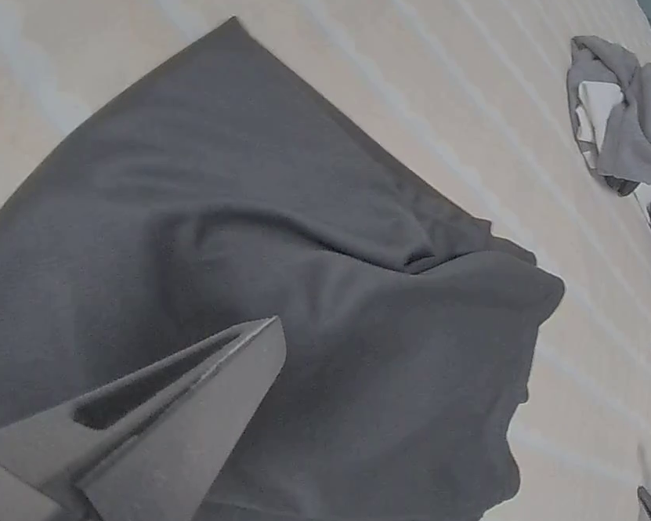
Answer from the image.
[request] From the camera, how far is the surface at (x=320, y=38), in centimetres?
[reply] 23.2 cm.
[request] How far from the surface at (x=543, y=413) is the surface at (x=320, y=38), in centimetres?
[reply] Looks like 34.7 cm.
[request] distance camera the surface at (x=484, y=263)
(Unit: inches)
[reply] Looks like 10.4 in.
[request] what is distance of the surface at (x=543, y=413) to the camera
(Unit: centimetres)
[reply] Estimated at 32.6 cm.
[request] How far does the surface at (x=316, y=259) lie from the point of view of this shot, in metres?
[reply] The depth is 0.211 m.
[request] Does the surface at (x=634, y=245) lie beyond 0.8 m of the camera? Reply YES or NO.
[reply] NO
